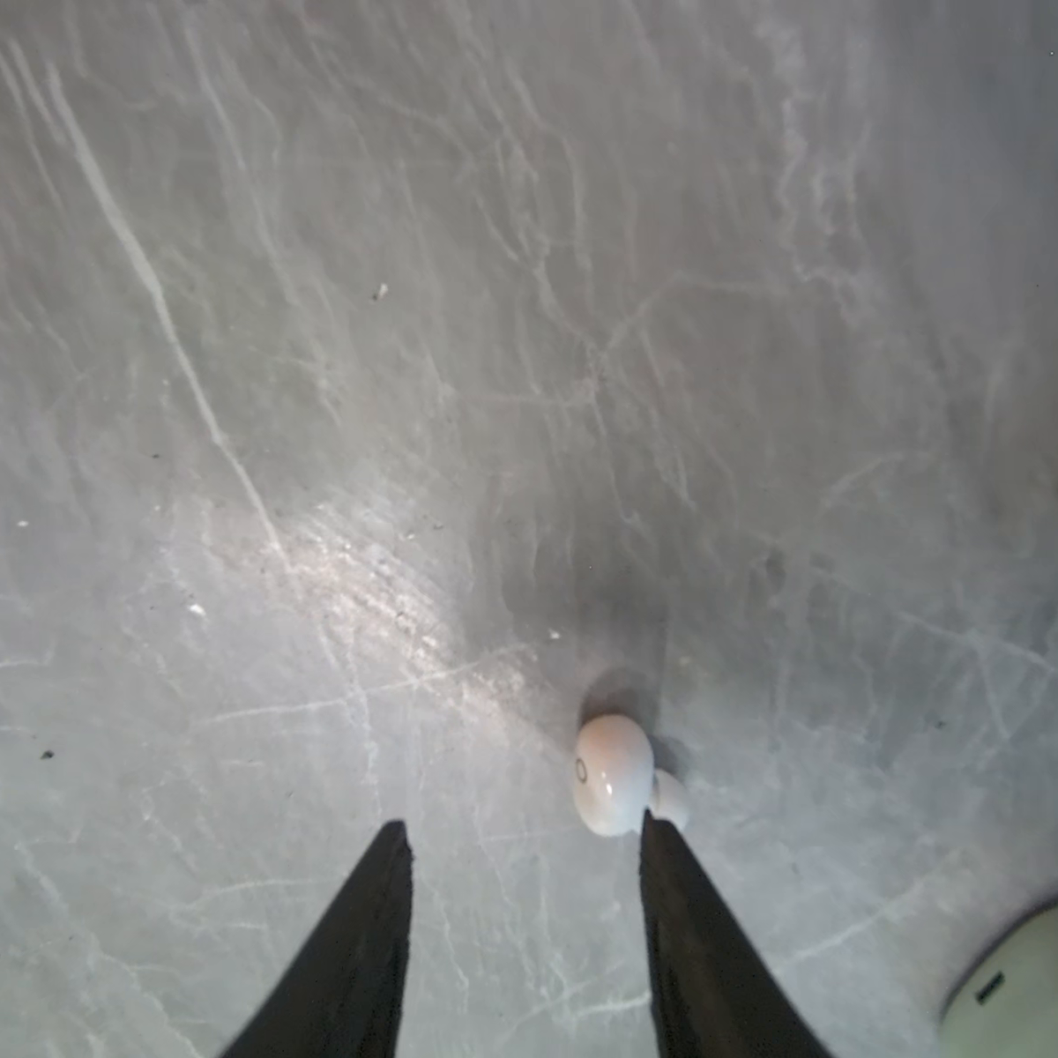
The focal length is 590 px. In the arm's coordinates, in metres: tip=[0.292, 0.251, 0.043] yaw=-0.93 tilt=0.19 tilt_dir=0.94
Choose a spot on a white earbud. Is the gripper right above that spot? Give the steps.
White earbud: at (620, 784)
Spot straight below the gripper: (540, 737)
Gap right in the picture: about 0.016 m
Gap up in the picture: about 0.001 m
Picture right, in the arm's axes = (cos(yaw), sin(yaw)) = (cos(-0.93), sin(-0.93)) = (0.598, -0.802)
Picture up, in the arm's axes = (-sin(yaw), cos(yaw)) = (0.802, 0.598)
Move = gap right * picture right + gap up * picture up = 0.016 * (0.598, -0.802) + 0.001 * (0.802, 0.598) = (0.010, -0.012) m
New position = tip + move = (0.292, 0.251) + (0.010, -0.012) = (0.302, 0.239) m
Distance to move = sqrt(0.010^2 + (-0.012)^2) = 0.016 m
Lined up (within 0.02 m)? 0.016 < 0.02, so yes
